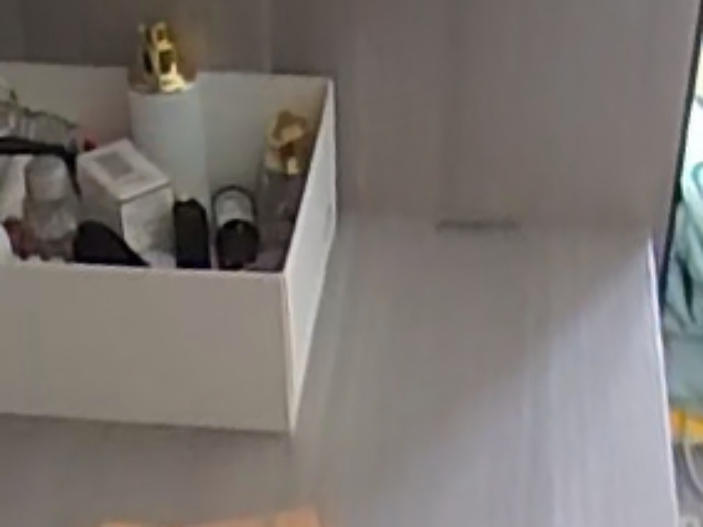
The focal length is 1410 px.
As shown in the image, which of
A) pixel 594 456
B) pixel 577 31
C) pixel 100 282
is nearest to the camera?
pixel 100 282

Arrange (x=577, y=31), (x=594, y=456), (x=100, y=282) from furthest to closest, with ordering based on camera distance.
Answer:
(x=577, y=31), (x=594, y=456), (x=100, y=282)

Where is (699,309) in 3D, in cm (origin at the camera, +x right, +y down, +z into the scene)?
(26.4, 3.5, 107.5)

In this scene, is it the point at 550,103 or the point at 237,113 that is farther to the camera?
the point at 550,103

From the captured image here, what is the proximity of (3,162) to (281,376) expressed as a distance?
0.214 meters

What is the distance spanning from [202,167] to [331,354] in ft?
0.486

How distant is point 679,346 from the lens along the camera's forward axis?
1092 mm

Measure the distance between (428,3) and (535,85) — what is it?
0.308 ft

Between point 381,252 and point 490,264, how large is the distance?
2.87 inches

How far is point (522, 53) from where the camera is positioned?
3.161 ft

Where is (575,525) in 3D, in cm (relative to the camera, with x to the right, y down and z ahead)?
(12.1, 14.2, 77.0)

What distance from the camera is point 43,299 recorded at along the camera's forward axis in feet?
2.410

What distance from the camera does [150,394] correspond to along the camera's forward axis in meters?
0.783

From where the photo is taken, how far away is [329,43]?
0.956 metres

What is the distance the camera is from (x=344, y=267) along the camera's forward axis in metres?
0.921

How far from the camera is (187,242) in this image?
0.838 meters

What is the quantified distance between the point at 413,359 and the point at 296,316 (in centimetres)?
10.7

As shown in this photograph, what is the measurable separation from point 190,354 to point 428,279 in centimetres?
20.9

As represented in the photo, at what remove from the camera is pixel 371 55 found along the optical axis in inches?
37.74

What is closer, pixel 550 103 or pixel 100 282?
pixel 100 282

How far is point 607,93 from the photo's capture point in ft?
3.197

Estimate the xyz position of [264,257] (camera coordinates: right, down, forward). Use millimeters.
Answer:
(-55, -4, 898)

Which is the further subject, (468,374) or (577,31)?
(577,31)
